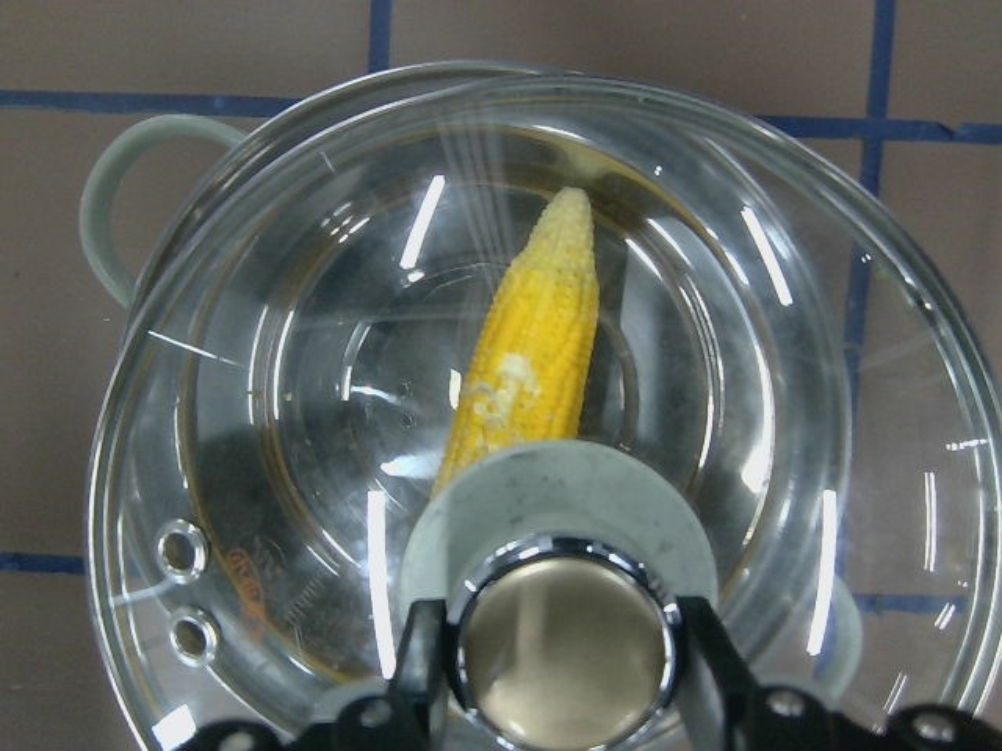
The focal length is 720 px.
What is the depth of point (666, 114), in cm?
19.7
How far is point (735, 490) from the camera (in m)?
0.267
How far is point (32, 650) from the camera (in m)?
0.390
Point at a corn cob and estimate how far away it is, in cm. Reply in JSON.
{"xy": [523, 384], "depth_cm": 27.4}
